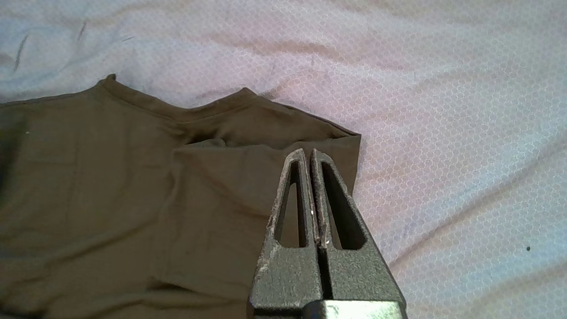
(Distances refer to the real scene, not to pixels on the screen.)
The straight-line distance between the point at (252, 253) and the point at (22, 240) is 0.295 metres.
The z-distance from the camera to the point at (139, 128) is 0.366 metres.
Checking the point at (226, 253) against the point at (179, 39), the one with less depth is the point at (226, 253).
Checking the point at (162, 70) against the point at (252, 253), the farther from the camera turns out to be the point at (162, 70).
Straight-line distance, the point at (139, 128) to the point at (179, 39): 0.138 metres.
The distance from the point at (162, 70) to the point at (226, 253) is 0.261 metres.
The depth of the point at (22, 240) is 0.356 metres.
